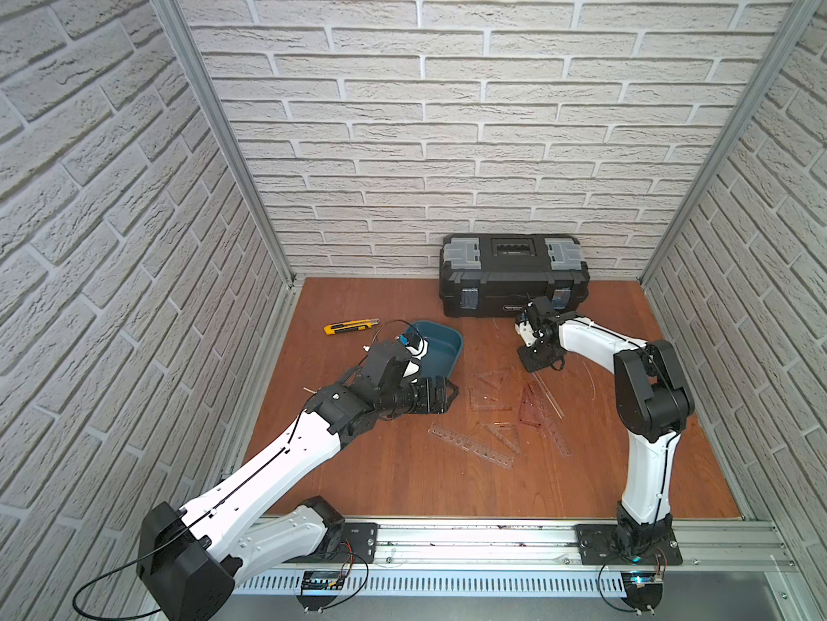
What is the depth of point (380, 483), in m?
0.832
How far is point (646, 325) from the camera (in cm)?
112.2
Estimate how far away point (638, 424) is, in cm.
55.4
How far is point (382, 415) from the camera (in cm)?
61.2
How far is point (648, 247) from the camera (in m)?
1.168
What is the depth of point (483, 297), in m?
1.031
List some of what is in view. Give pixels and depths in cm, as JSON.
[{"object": "clear small triangle ruler", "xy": [507, 434], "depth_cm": 90.3}, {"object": "clear set square triangle", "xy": [478, 400], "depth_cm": 95.4}, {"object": "black plastic toolbox", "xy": [534, 275], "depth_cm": 99.9}, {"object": "yellow utility knife", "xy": [347, 325], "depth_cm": 109.7}]
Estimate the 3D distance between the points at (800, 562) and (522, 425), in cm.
57.9
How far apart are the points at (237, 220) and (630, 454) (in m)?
1.043
